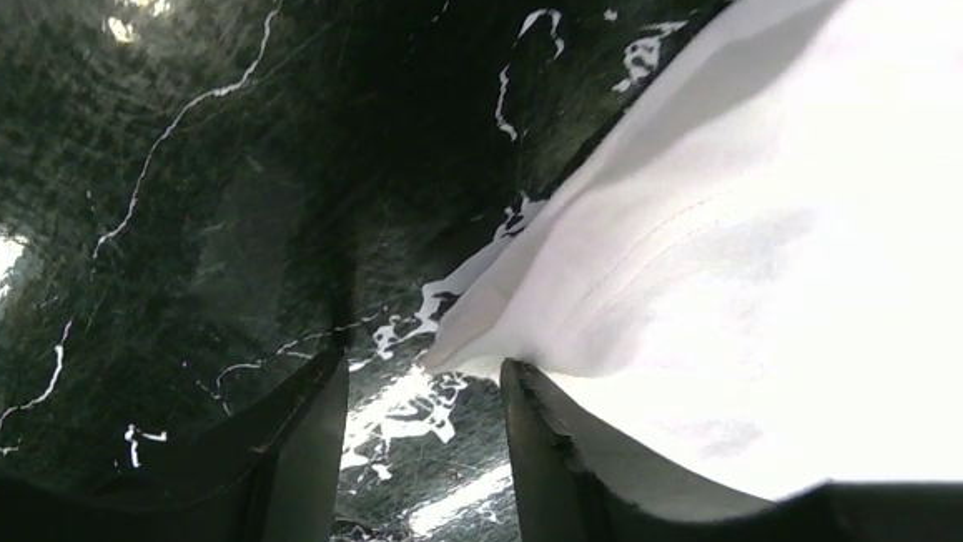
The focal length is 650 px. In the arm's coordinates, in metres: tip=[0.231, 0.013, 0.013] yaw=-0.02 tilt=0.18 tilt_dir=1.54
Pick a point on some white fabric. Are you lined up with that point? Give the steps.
White fabric: at (735, 286)
Where the gripper would land: (425, 356)
Error right in the image ≈ 0.061 m
Error up in the image ≈ 0.030 m
Image right, in the arm's axes = (cos(yaw), sin(yaw)) = (cos(-0.02), sin(-0.02)) = (1.000, -0.020)
Image up, in the arm's axes = (-sin(yaw), cos(yaw)) = (0.020, 1.000)
Move = error right × image right + error up × image up = 0.061 × (1.000, -0.020) + 0.030 × (0.020, 1.000) = (0.062, 0.029) m
Goal = tip + move = (0.231, 0.013) + (0.062, 0.029) = (0.293, 0.042) m
Distance to move = √(0.062² + 0.029²) = 0.068 m
Lined up (within 0.02 m)? 0.068 ≥ 0.02, so no
